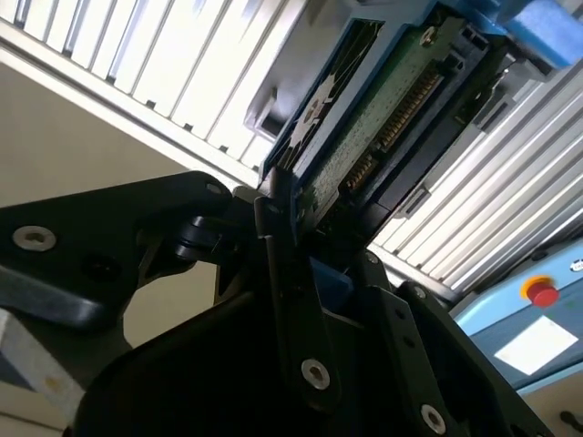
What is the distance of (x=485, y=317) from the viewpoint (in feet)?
1.442

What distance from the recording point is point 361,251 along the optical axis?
0.127 metres

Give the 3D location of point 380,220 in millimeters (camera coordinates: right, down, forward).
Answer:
(30, 1, 119)

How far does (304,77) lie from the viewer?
12.86 inches

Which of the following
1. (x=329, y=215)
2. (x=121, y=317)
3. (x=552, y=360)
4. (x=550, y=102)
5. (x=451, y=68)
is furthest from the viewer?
(x=552, y=360)

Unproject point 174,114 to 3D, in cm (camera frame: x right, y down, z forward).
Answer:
(-11.7, -10.4, 36.5)

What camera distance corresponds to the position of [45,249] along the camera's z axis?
0.221ft

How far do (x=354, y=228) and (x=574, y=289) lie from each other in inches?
17.78

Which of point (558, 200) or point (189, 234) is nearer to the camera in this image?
point (189, 234)

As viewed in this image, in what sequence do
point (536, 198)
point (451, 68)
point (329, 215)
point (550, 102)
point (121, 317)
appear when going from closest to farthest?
point (121, 317), point (451, 68), point (329, 215), point (550, 102), point (536, 198)

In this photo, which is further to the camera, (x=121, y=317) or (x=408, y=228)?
(x=408, y=228)

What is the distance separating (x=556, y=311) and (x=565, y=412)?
221.7cm

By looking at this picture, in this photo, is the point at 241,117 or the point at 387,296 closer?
the point at 387,296

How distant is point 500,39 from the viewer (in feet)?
0.308

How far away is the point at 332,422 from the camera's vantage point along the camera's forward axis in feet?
0.209

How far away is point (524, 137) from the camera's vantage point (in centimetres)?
36.2

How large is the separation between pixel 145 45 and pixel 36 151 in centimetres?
17.7

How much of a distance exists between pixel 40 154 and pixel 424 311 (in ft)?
1.425

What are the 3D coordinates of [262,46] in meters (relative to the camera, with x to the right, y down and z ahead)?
(-0.025, -0.155, 0.328)

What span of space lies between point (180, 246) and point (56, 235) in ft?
0.122

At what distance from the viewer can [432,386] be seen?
0.075 m

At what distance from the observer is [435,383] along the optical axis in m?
0.077

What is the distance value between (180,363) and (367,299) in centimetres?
5.7
